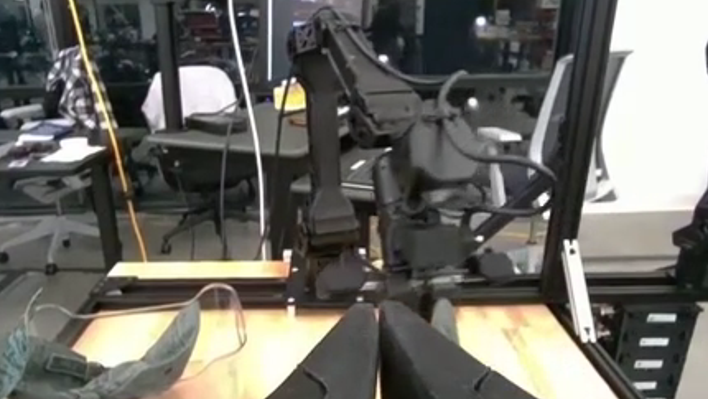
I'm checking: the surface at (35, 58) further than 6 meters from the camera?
Nope.

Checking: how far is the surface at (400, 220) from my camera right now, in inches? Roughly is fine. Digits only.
20

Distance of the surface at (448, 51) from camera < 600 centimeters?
Yep.

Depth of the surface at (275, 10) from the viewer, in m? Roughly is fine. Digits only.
1.21

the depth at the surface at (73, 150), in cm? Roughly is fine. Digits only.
195

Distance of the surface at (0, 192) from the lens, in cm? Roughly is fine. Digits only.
340

